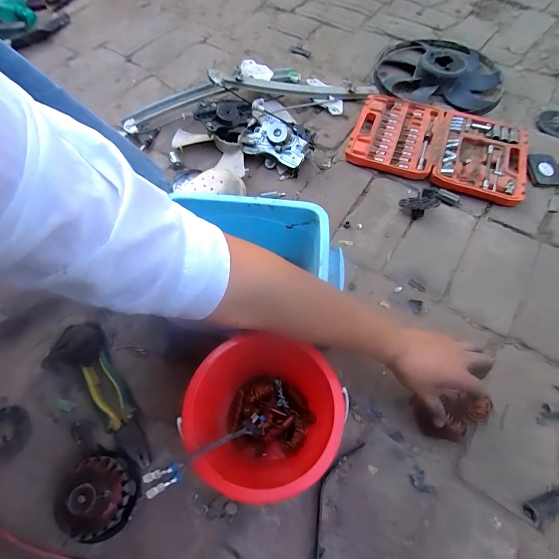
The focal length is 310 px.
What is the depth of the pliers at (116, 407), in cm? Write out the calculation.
Opposite edges: (93, 362), (147, 466)
Actual size across the view ≈ 18.0 cm
Size in the image = √((147 - 93)² + (466 - 362)²) = 117 px
Distance from the camera = focal length · actual size / size in the image = 310 · 18.0 / 117 = 47.7 cm
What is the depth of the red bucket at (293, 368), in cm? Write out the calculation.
Opposite edges: (261, 332), (261, 505)
Actual size across the view ≈ 23.2 cm
Size in the image = 505 - 332 = 173 px
Distance from the camera = focal length · actual size / size in the image = 310 · 23.2 / 173 = 41.6 cm
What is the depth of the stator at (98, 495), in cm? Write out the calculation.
Opposite edges: (129, 456), (68, 535)
Actual size across the view ≈ 13.3 cm
Size in the image = √((129 - 68)² + (535 - 456)²) = 100 px
Distance from the camera = focal length · actual size / size in the image = 310 · 13.3 / 100 = 41.2 cm
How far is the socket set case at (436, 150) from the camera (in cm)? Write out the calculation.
Opposite edges: (355, 124), (526, 172)
Actual size across the view ≈ 42.2 cm
Size in the image = √((526 - 355)² + (172 - 124)²) = 178 px
Distance from the camera = focal length · actual size / size in the image = 310 · 42.2 / 178 = 73.5 cm
